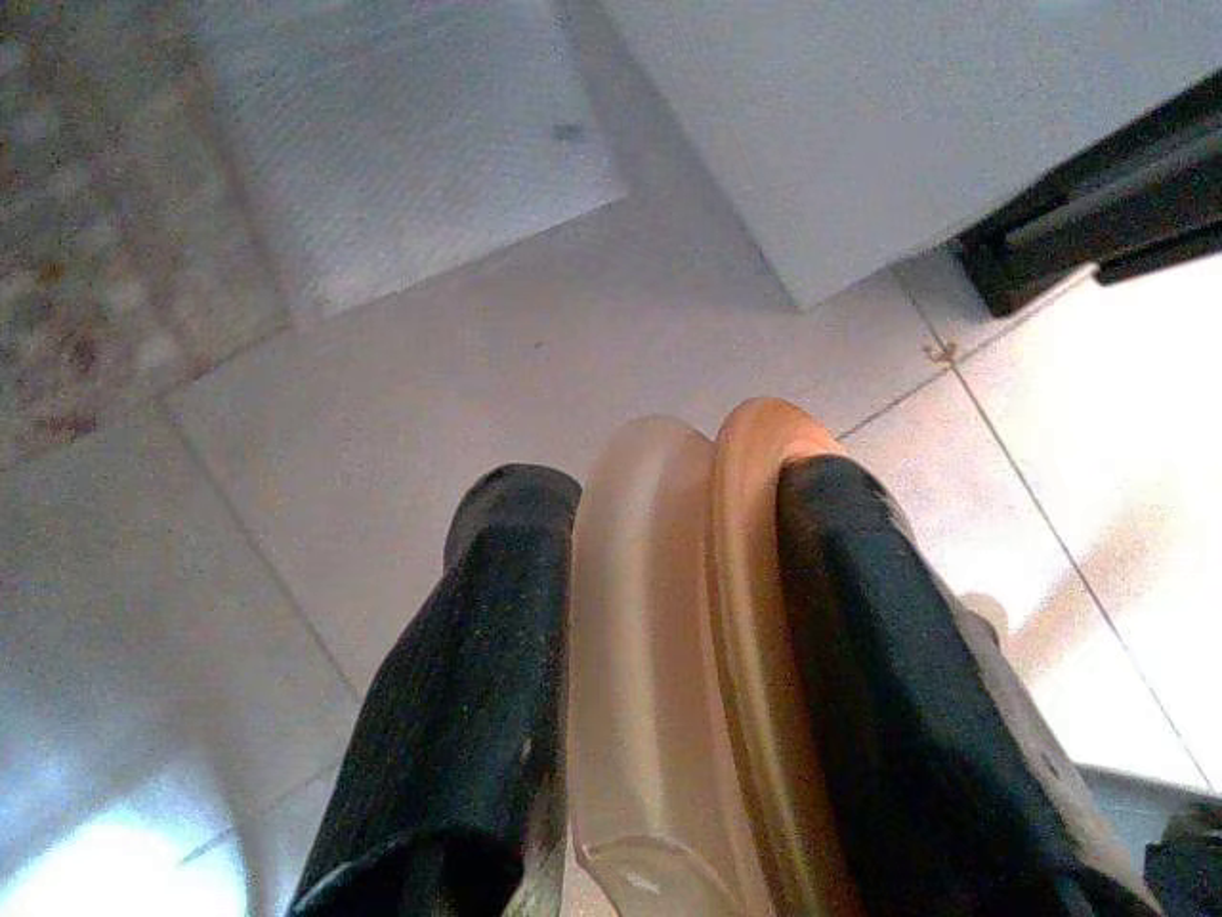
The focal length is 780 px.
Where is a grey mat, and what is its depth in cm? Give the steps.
Pixel: (401, 136)
Edge pixels: (242, 169), (570, 49)
Size in pixels = sqrt((570 - 242)**2 + (169 - 49)**2) = 349 px
Physical size ~ 29.3 cm
Depth = focal length * physical size / size in pixels = 780 * 29.3 / 349 = 65.5 cm
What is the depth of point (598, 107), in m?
0.658
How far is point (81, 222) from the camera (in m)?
0.629
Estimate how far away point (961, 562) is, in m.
0.692
